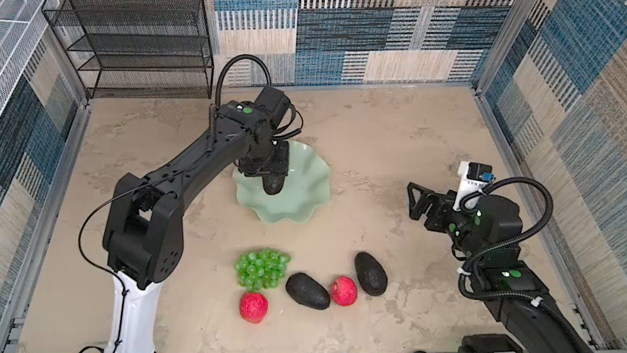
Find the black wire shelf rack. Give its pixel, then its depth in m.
(146, 35), 1.123 m
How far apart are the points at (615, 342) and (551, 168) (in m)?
0.365
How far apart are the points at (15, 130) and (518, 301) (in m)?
1.012
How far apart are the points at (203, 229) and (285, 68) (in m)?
0.530
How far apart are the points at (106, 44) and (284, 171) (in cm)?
65.4
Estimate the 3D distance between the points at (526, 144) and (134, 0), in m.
1.065
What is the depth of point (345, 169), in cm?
105.1
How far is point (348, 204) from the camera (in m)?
0.993
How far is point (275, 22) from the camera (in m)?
1.106
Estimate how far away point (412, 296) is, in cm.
85.8
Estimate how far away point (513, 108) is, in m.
1.124
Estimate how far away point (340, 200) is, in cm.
99.0
